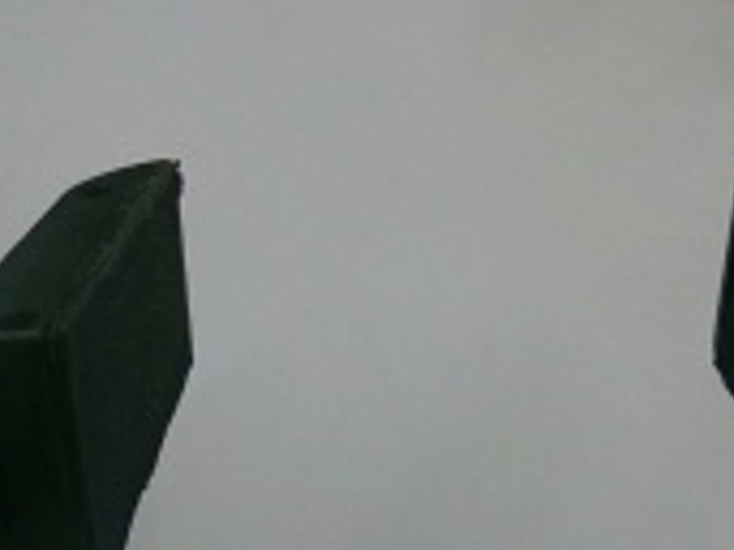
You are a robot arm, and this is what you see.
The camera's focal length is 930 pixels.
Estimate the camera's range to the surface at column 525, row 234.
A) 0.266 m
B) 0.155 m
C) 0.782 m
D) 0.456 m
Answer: A
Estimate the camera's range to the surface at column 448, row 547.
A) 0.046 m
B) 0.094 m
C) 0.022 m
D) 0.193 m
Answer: D
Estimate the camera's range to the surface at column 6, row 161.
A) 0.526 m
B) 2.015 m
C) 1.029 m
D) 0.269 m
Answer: D
